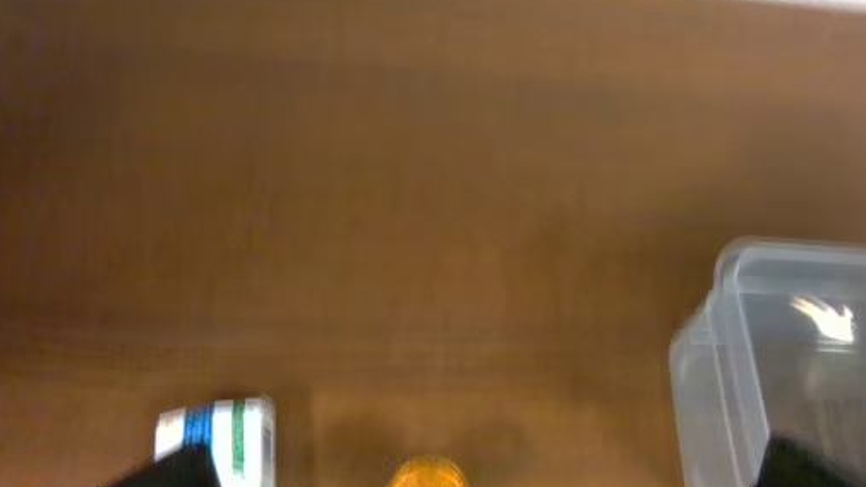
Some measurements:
What is the separation between the fingertips and the container at <859, 348>? Give it in cm. Reply in plain English.

The container at <859, 348> is 37.0 centimetres away.

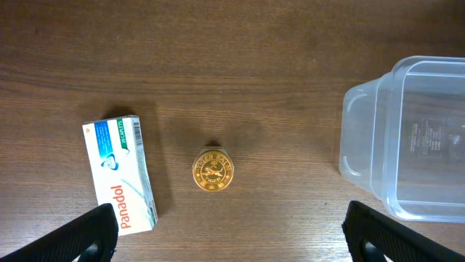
What is the separation between the fingertips and the container at <409, 104>? Give it in cm. Reply in plain English.

The container at <409, 104> is 30.1 centimetres away.

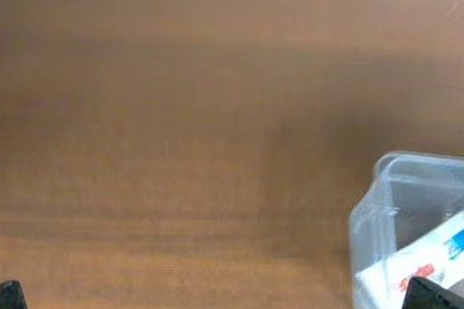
What is the separation between the fingertips and the container at <427, 186>? Give it in cm. Reply in plain English.

The container at <427, 186> is 30.5 centimetres away.

